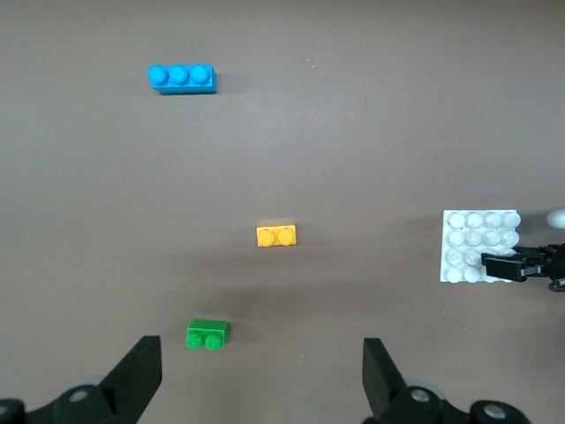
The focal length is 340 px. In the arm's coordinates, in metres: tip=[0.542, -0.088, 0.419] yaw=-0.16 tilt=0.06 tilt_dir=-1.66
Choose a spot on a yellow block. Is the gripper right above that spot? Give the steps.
Yellow block: pixel (281, 234)
Going straight down, the gripper lands at: (278, 215)
Gap right in the picture ≈ 0.005 m
Gap up in the picture ≈ -0.023 m
Picture right, in the arm's axes = (cos(yaw), sin(yaw)) = (cos(-0.16), sin(-0.16)) = (0.987, -0.159)
Picture up, in the arm's axes = (-sin(yaw), cos(yaw)) = (0.159, 0.987)
Move = gap right × picture right + gap up × picture up = 0.005 × (0.987, -0.159) + (-0.023) × (0.159, 0.987) = (0.001, -0.023) m
Target = tip + move = (0.542, -0.088) + (0.001, -0.023) = (0.543, -0.111) m
Length of the move = √(0.001² + (-0.023)²) = 0.023 m
Lined up (within 0.02 m)? 0.023 ≥ 0.02, so no
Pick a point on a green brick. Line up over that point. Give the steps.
Green brick: pixel (208, 333)
Going straight down, the gripper lands at: (278, 215)
Gap right in the picture ≈ -0.119 m
Gap up in the picture ≈ -0.186 m
Picture right, in the arm's axes = (cos(yaw), sin(yaw)) = (cos(-0.16), sin(-0.16)) = (0.987, -0.159)
Picture up, in the arm's axes = (-sin(yaw), cos(yaw)) = (0.159, 0.987)
Move = gap right × picture right + gap up × picture up = -0.119 × (0.987, -0.159) + (-0.186) × (0.159, 0.987) = (-0.147, -0.165) m
Target = tip + move = (0.542, -0.088) + (-0.147, -0.165) = (0.395, -0.253) m
Length of the move = √((-0.147)² + (-0.165)²) = 0.221 m
Already lined up (within 0.02 m)? 0.221 ≥ 0.02, so no
